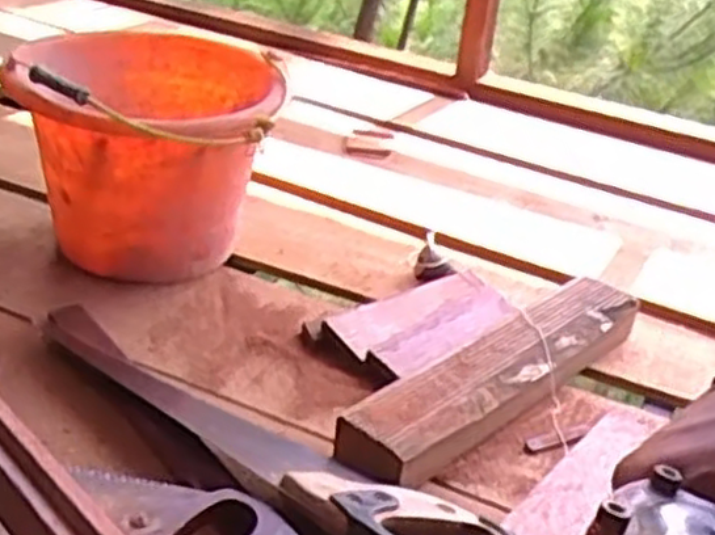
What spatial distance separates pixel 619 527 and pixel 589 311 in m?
0.710

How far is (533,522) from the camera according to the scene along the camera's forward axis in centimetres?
67.8

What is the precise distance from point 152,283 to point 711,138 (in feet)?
3.290

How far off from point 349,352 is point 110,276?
0.856 feet

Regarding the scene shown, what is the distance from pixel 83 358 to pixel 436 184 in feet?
1.964

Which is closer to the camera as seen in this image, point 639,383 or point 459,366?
point 459,366

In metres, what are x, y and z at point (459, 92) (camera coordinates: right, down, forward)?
(0.178, -0.305, 1.632)

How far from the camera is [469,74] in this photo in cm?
165.6

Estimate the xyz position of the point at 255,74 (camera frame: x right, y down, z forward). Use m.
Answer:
(-0.109, -0.206, 0.996)

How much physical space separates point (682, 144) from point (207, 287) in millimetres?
921

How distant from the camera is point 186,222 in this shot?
90.5 cm

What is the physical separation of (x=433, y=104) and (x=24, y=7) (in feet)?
2.756

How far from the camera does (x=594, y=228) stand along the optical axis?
3.965 feet

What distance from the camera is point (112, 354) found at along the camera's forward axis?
814 millimetres

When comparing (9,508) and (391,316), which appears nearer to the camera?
(9,508)

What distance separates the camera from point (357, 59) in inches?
67.03

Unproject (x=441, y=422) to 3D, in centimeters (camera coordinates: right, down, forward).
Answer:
(6.5, 12.1, 72.5)

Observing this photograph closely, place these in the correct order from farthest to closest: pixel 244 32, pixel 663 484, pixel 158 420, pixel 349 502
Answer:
pixel 244 32 → pixel 158 420 → pixel 349 502 → pixel 663 484

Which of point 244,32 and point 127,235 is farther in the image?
point 244,32

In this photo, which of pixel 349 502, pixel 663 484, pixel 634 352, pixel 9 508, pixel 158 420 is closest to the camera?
pixel 663 484

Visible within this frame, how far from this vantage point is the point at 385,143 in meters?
1.335

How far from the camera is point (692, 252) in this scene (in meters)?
1.143

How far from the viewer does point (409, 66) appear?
168.2 cm
